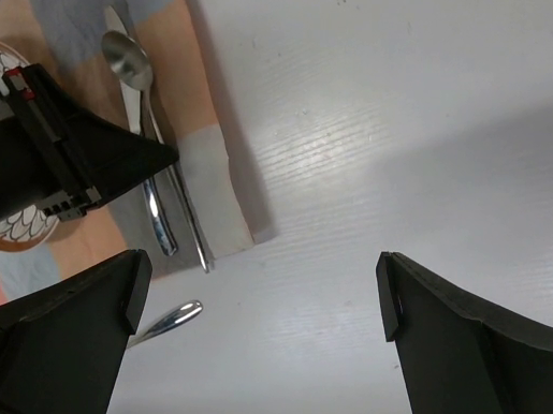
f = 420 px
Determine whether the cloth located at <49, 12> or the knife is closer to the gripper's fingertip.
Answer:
knife
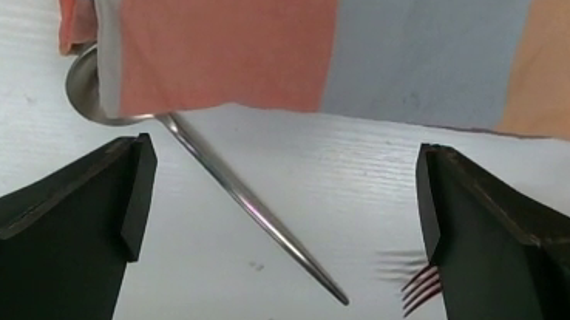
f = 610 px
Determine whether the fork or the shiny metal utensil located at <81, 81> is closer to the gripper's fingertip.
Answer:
shiny metal utensil
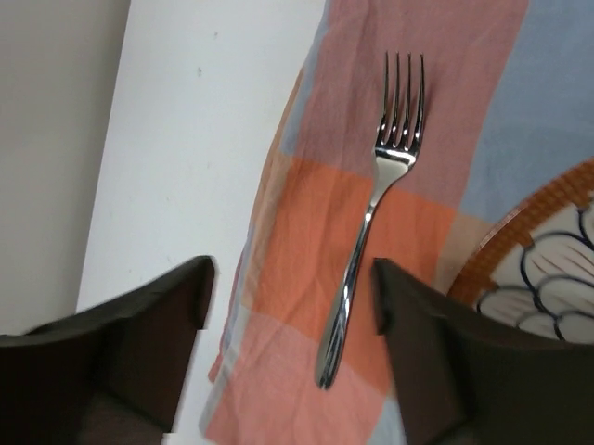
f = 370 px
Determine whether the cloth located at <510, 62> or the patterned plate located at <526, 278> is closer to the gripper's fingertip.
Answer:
patterned plate
